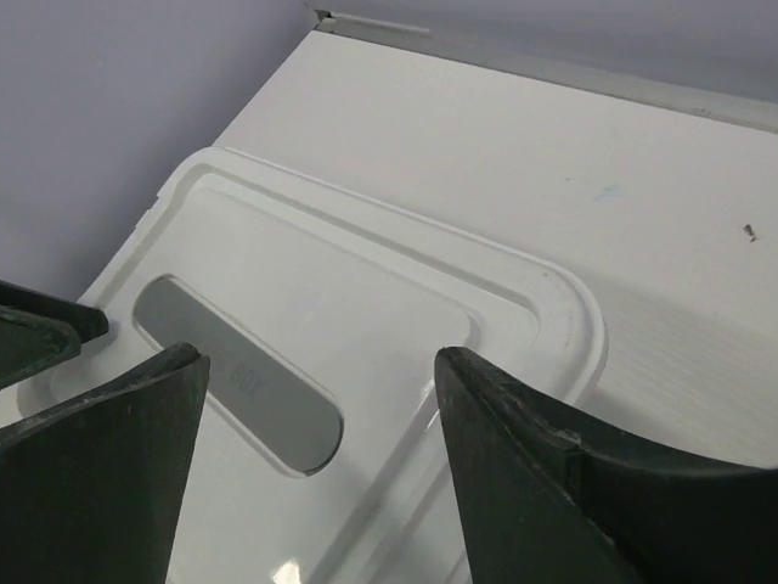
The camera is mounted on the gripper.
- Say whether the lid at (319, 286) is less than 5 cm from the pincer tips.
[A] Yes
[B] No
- [B]
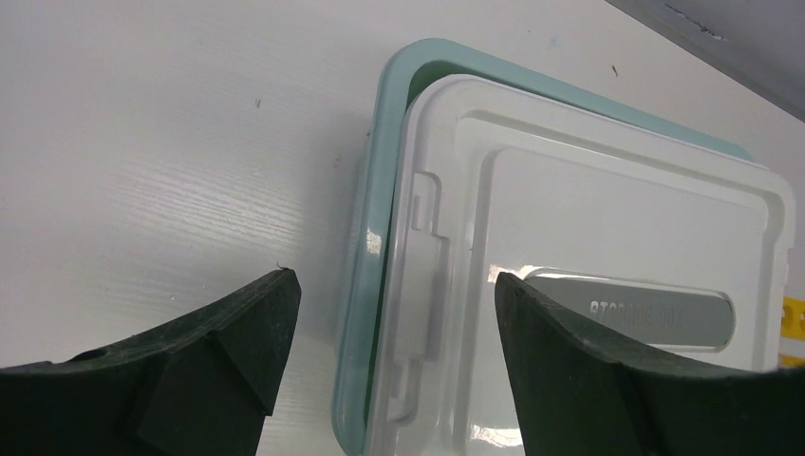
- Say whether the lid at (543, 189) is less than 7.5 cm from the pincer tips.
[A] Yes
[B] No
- [B]
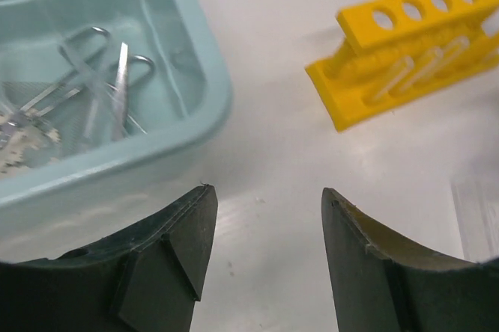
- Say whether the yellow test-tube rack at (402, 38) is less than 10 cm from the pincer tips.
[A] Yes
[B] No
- [B]
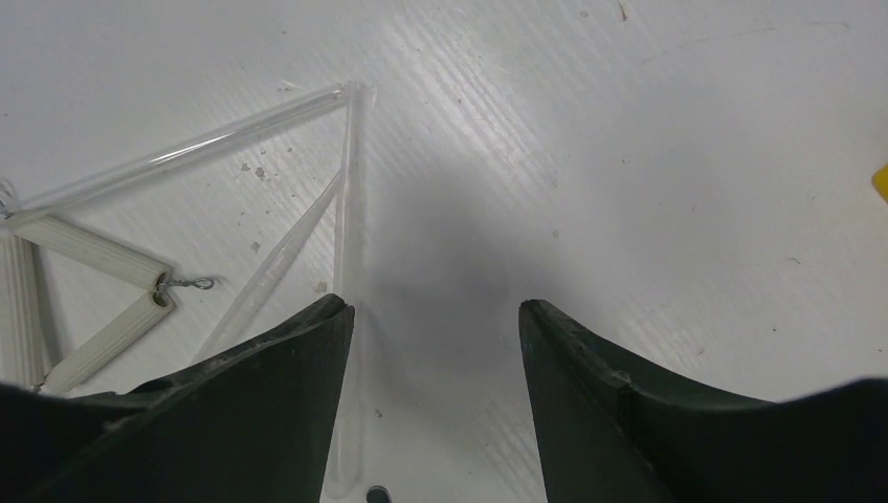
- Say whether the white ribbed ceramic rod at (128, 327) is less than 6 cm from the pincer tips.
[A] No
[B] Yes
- [A]
